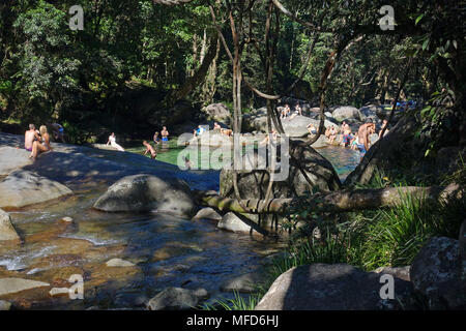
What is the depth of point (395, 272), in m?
4.316
